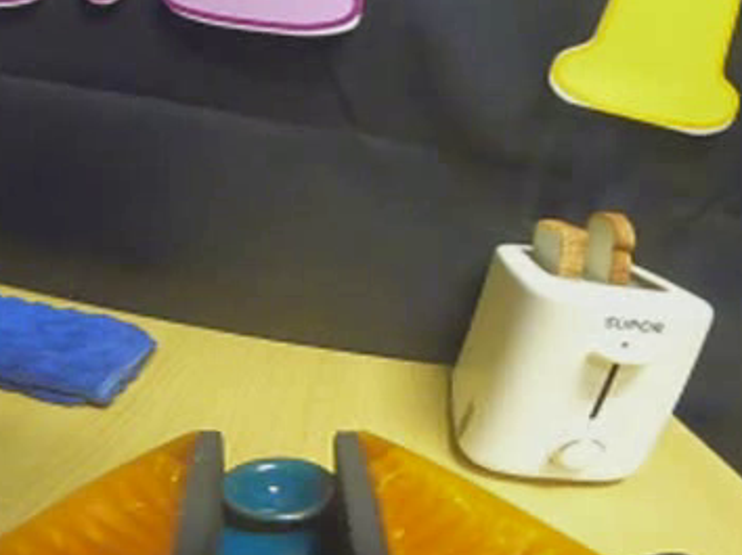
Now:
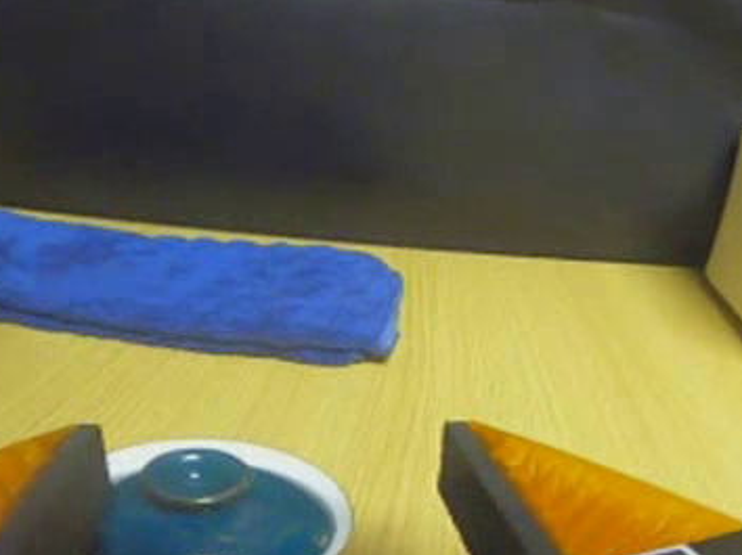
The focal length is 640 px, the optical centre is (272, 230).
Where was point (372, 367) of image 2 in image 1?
[91, 410]
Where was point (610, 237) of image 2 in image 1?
[371, 333]
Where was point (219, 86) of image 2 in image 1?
[35, 175]
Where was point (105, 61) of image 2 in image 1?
out of view
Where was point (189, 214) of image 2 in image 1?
[7, 278]
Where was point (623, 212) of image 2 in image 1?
[383, 312]
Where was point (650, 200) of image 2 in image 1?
[409, 303]
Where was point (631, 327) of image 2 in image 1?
[345, 409]
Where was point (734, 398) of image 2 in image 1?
hidden
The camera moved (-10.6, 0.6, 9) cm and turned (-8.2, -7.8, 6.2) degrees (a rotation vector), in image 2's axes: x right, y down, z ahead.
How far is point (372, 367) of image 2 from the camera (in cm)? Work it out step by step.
In image 1: (91, 410)
Lens distortion: too large to triangulate
Depth by eye ~ 31.1 cm
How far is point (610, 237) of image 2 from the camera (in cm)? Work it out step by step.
In image 1: (371, 333)
Lens distortion: too large to triangulate
Depth by eye ~ 45.4 cm
